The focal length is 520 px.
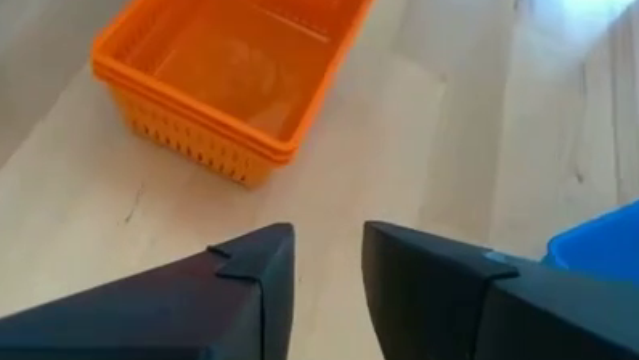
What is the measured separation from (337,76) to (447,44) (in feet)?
0.374

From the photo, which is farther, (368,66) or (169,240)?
(368,66)

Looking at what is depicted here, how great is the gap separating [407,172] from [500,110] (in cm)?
11.3

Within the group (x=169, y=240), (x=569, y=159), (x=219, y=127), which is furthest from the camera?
(x=569, y=159)

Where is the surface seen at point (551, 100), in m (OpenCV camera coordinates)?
(0.189, -0.066, 0.441)

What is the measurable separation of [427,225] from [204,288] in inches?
11.47

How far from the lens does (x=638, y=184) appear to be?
1.375ft

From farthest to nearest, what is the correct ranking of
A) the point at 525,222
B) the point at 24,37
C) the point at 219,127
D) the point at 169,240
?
the point at 525,222 → the point at 24,37 → the point at 169,240 → the point at 219,127

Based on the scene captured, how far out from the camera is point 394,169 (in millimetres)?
356

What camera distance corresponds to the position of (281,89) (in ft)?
1.147

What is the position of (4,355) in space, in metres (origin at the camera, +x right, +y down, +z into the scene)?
(-0.021, 0.012, 0.033)

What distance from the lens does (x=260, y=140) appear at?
0.251m

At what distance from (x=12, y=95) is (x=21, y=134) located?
0.095 ft

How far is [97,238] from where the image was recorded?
0.895ft

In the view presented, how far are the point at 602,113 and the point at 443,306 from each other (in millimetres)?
442

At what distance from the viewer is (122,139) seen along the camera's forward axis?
30.6 centimetres

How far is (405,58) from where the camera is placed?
1.362ft

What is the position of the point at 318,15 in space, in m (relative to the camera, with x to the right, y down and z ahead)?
(-0.001, -0.117, 0.367)

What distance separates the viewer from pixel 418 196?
1.148 ft

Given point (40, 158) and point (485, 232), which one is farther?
point (485, 232)

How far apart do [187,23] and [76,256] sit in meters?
0.167

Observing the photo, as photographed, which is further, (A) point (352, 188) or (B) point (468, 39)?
(B) point (468, 39)

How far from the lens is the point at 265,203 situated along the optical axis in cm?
31.4
